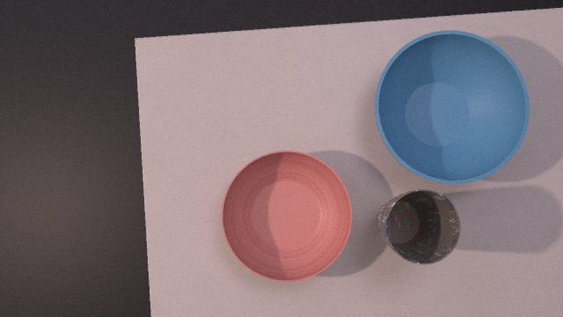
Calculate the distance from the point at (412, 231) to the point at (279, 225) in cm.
18.1
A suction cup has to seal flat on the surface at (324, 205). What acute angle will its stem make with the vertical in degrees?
32
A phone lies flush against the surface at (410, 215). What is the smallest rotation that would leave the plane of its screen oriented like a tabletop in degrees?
0
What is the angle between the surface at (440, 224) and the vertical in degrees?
5
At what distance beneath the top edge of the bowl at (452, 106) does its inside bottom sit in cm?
6.6
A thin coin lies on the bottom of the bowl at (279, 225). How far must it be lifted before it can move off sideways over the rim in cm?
5.1
